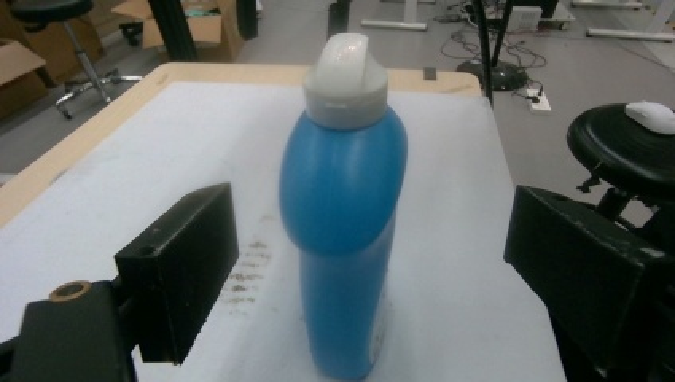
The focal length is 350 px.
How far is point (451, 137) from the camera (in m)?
0.427
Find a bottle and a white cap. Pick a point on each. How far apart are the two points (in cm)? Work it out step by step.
Bottle: at (343, 166), depth ≈ 12.7 cm
White cap: at (346, 80), depth ≈ 12.3 cm
Offset in the image plane ≈ 3.0 cm
Depth offset = 12.7 - 12.3 = 0.4 cm
Straight-line distance = sqrt(offset in the image plane^2 + depth offset^2) = sqrt(3.0^2 + 0.4^2) = 3.0 cm
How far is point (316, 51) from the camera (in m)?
2.346
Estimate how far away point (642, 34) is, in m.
2.103
